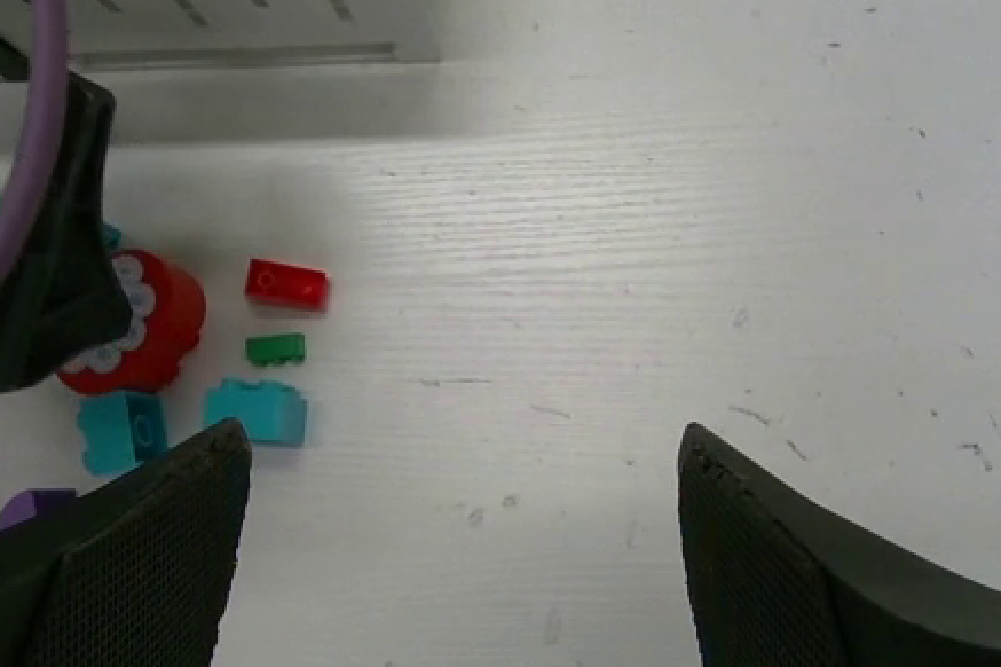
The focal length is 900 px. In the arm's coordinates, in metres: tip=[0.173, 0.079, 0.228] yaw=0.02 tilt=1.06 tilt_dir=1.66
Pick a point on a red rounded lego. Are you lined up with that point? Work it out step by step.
Red rounded lego: pixel (168, 303)
Spot straight below the gripper: (553, 478)
Offset right in the image: about -0.154 m
Offset up in the image: about 0.069 m
Image right, in the arm's axes = (cos(yaw), sin(yaw)) = (cos(0.02), sin(0.02)) = (1.000, 0.020)
Image up, in the arm's axes = (-sin(yaw), cos(yaw)) = (-0.020, 1.000)
Move = offset right * image right + offset up * image up = -0.154 * (1.000, 0.020) + 0.069 * (-0.020, 1.000) = (-0.155, 0.066) m
New position = tip + move = (0.173, 0.079) + (-0.155, 0.066) = (0.018, 0.145) m
Length of the move = sqrt((-0.155)^2 + 0.066^2) = 0.168 m
Lined up (within 0.02 m)? 0.168 >= 0.02, so no
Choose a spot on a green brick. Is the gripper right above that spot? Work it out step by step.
Green brick: pixel (264, 349)
Spot straight below the gripper: (553, 478)
Offset right in the image: about -0.121 m
Offset up in the image: about 0.053 m
Image right, in the arm's axes = (cos(yaw), sin(yaw)) = (cos(0.02), sin(0.02)) = (1.000, 0.020)
Image up, in the arm's axes = (-sin(yaw), cos(yaw)) = (-0.020, 1.000)
Move = offset right * image right + offset up * image up = -0.121 * (1.000, 0.020) + 0.053 * (-0.020, 1.000) = (-0.122, 0.051) m
New position = tip + move = (0.173, 0.079) + (-0.122, 0.051) = (0.051, 0.130) m
Length of the move = sqrt((-0.122)^2 + 0.051^2) = 0.132 m
Lined up (within 0.02 m)? 0.132 >= 0.02, so no
